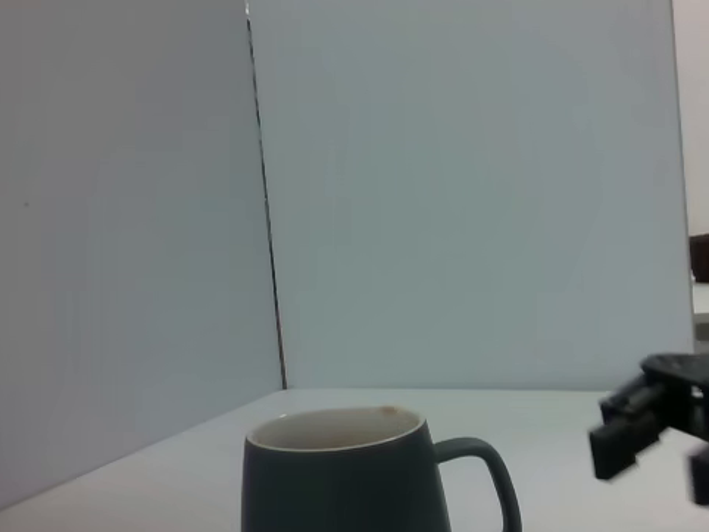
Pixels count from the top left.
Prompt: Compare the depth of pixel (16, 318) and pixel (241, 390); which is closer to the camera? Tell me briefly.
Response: Looking at pixel (16, 318) and pixel (241, 390), what sits nearer the lens is pixel (16, 318).

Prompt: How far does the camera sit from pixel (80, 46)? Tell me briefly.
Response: The camera sees pixel (80, 46) at a depth of 67.5 centimetres.

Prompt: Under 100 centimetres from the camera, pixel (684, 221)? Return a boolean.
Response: True

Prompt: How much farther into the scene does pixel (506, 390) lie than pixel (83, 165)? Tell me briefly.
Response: Measured from the camera, pixel (506, 390) sits behind pixel (83, 165) by 13.1 centimetres.

